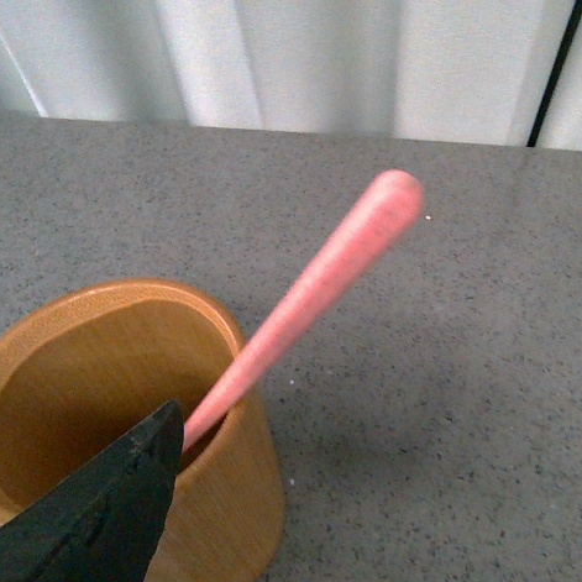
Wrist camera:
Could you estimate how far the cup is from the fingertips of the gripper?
about 11.0 cm
